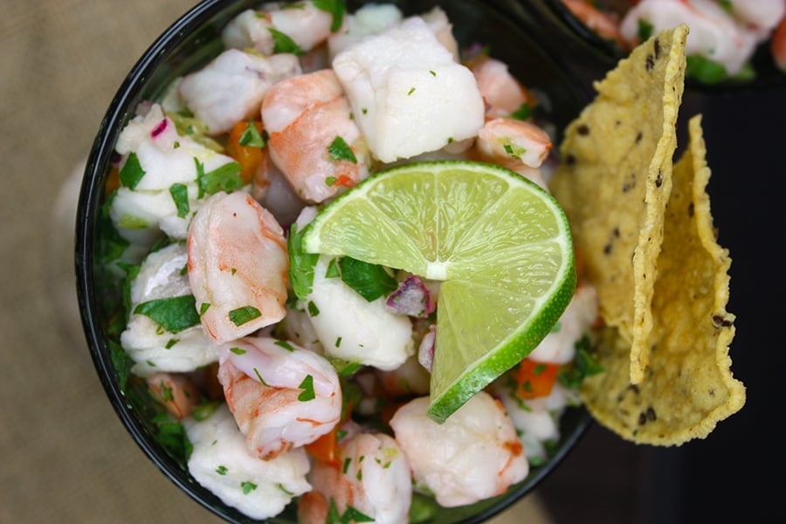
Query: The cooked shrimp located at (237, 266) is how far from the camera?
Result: 23.7 centimeters
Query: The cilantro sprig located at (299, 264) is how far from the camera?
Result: 24.1 centimeters
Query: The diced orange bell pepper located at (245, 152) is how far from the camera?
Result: 25.3 centimeters
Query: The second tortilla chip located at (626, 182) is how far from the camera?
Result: 26.5 centimeters
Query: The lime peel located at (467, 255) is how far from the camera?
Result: 24.5 centimeters
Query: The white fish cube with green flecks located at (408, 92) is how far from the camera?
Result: 24.3 centimeters
